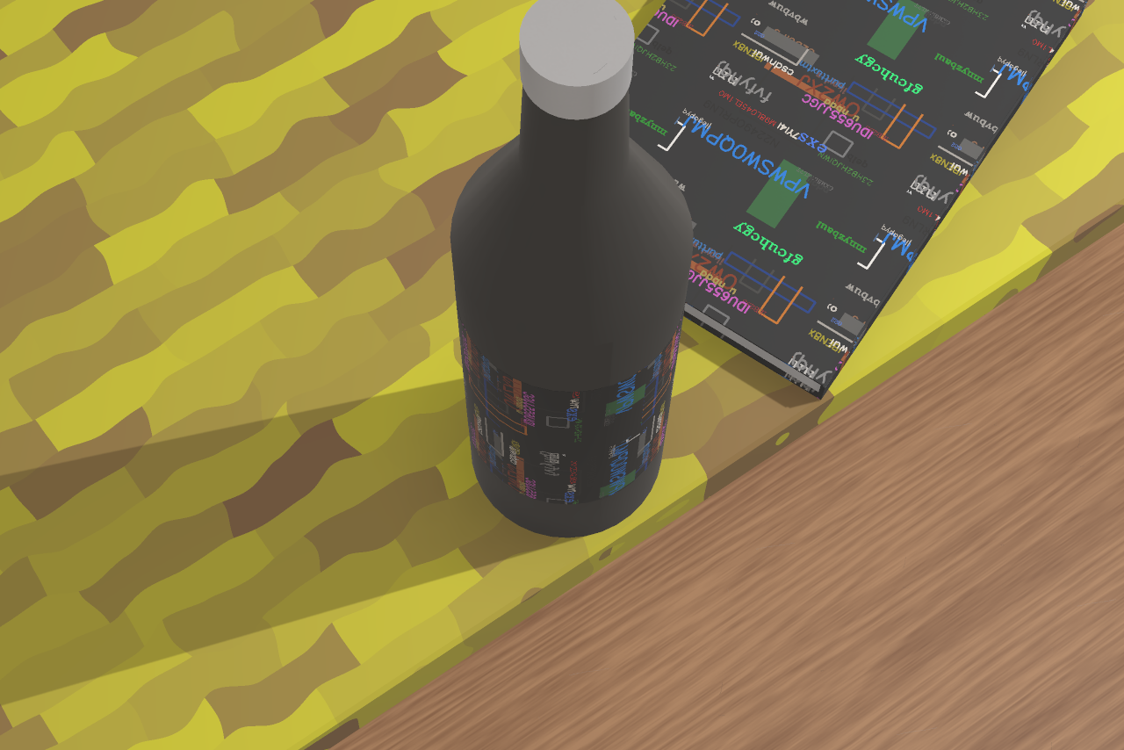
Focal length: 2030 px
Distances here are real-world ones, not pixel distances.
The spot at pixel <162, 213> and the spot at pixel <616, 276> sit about 30 cm from each other.
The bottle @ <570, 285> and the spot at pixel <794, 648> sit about 112 cm from each other.
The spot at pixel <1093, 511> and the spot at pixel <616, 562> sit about 41 cm from each other.
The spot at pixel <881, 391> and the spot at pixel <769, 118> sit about 95 cm from each other.
